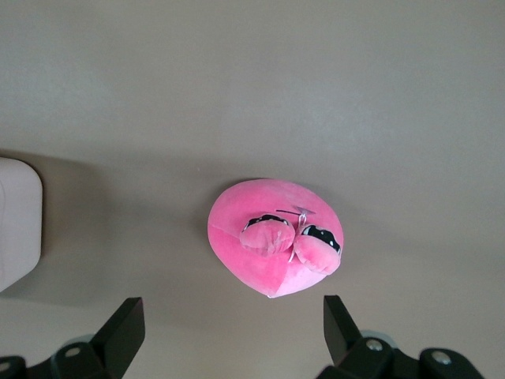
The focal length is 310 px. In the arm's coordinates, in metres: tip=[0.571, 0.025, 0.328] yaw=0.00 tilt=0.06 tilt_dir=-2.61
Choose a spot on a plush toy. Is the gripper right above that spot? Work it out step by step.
Plush toy: pixel (276, 234)
Where the gripper would land: (250, 224)
Error right in the image ≈ 0.027 m
Error up in the image ≈ -0.004 m
Image right, in the arm's axes = (cos(yaw), sin(yaw)) = (cos(0.00), sin(0.00)) = (1.000, 0.000)
Image up, in the arm's axes = (-sin(yaw), cos(yaw)) = (0.000, 1.000)
Move = error right × image right + error up × image up = 0.027 × (1.000, 0.000) + (-0.004) × (0.000, 1.000) = (0.027, -0.004) m
New position = tip + move = (0.571, 0.025) + (0.027, -0.004) = (0.598, 0.021) m
Distance to move = √(0.027² + (-0.004)²) = 0.027 m
Lined up (within 0.02 m)? 0.027 ≥ 0.02, so no
